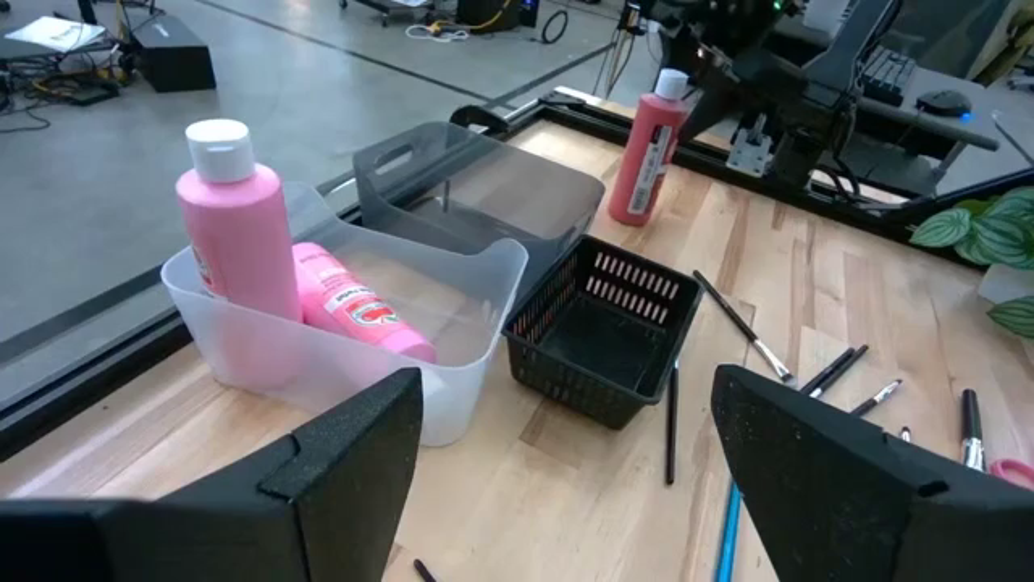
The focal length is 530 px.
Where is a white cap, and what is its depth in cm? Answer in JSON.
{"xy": [217, 136], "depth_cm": 24.7}
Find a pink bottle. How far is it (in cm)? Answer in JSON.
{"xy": [663, 113], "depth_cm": 51.6}
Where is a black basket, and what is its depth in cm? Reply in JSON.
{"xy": [598, 325], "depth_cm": 44.7}
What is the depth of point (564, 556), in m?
0.29
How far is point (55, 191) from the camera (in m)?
1.97
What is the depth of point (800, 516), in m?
0.08
